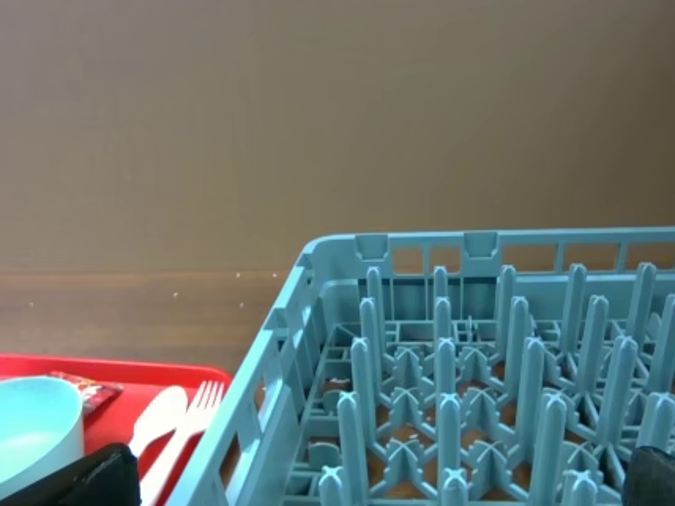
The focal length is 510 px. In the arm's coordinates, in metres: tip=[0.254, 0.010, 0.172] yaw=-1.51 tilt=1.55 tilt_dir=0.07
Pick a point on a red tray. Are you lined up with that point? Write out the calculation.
Red tray: at (145, 377)
Going straight down, the gripper lands: below the picture
Gap right in the picture: about -0.214 m
Gap up in the picture: about 0.285 m
Picture right, in the arm's axes = (cos(yaw), sin(yaw)) = (cos(-1.51), sin(-1.51)) = (0.061, -0.998)
Picture up, in the arm's axes = (-sin(yaw), cos(yaw)) = (0.998, 0.061)
Move = gap right * picture right + gap up * picture up = -0.214 * (0.061, -0.998) + 0.285 * (0.998, 0.061) = (0.271, 0.231) m
Goal = tip + move = (0.254, 0.010) + (0.271, 0.231) = (0.525, 0.241) m
Length of the move = sqrt(0.271^2 + 0.231^2) = 0.356 m
Lined up (within 0.02 m)? 0.356 >= 0.02, so no
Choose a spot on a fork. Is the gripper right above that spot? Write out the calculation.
Fork: at (174, 448)
Going straight down, the gripper lands: below the picture
Gap right in the picture: about -0.153 m
Gap up in the picture: about 0.193 m
Picture right, in the arm's axes = (cos(yaw), sin(yaw)) = (cos(-1.51), sin(-1.51)) = (0.061, -0.998)
Picture up, in the arm's axes = (-sin(yaw), cos(yaw)) = (0.998, 0.061)
Move = gap right * picture right + gap up * picture up = -0.153 * (0.061, -0.998) + 0.193 * (0.998, 0.061) = (0.183, 0.164) m
Goal = tip + move = (0.254, 0.010) + (0.183, 0.164) = (0.437, 0.174) m
Length of the move = sqrt(0.183^2 + 0.164^2) = 0.246 m
Lined up (within 0.02 m)? 0.246 >= 0.02, so no
